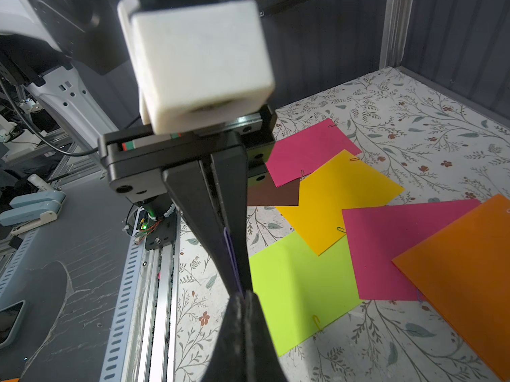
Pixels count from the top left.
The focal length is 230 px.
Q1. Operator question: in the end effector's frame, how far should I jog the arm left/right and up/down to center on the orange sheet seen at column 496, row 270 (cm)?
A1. The gripper should go 33.7 centimeters right and 15.4 centimeters down.

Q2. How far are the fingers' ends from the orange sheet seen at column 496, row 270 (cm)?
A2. Estimated at 40.4 centimeters.

